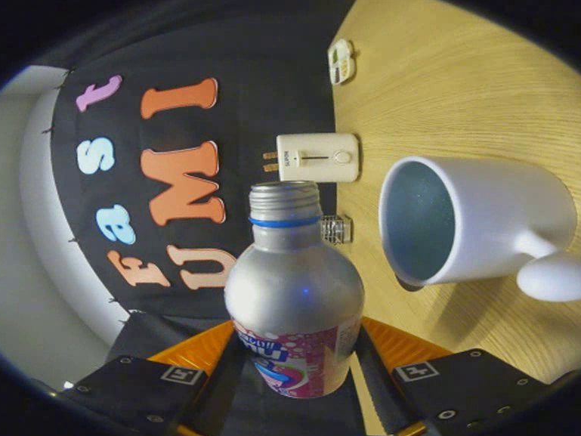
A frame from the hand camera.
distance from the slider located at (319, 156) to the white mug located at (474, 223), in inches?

Straight line: 16 in.

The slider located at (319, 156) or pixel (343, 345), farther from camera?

The more distant is the slider located at (319, 156).

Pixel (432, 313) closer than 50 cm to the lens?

yes

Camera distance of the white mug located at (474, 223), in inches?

Approximately 3 in.

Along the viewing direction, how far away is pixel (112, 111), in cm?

About 62 cm from the camera.

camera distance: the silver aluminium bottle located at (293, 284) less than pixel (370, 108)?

yes

